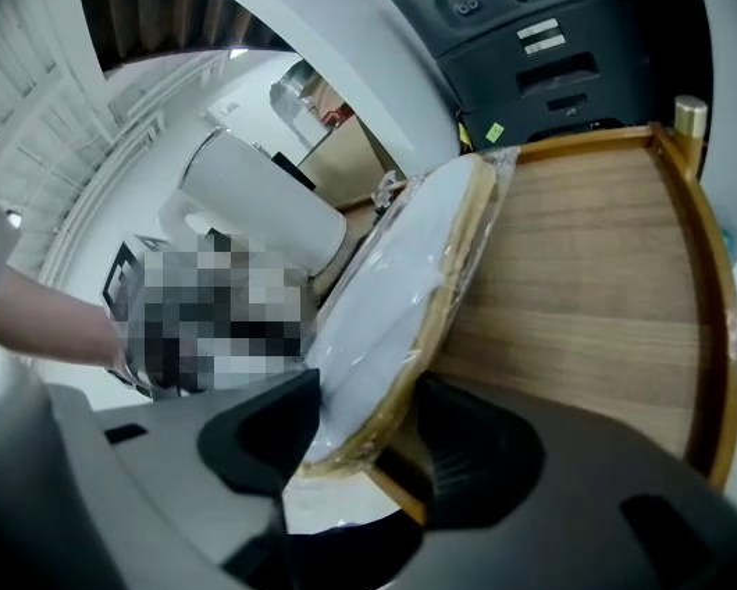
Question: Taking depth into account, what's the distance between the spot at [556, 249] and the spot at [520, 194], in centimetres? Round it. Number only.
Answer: 6

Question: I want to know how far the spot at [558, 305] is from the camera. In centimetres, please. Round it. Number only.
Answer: 10

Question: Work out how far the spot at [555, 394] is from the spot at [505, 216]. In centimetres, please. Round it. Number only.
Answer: 13

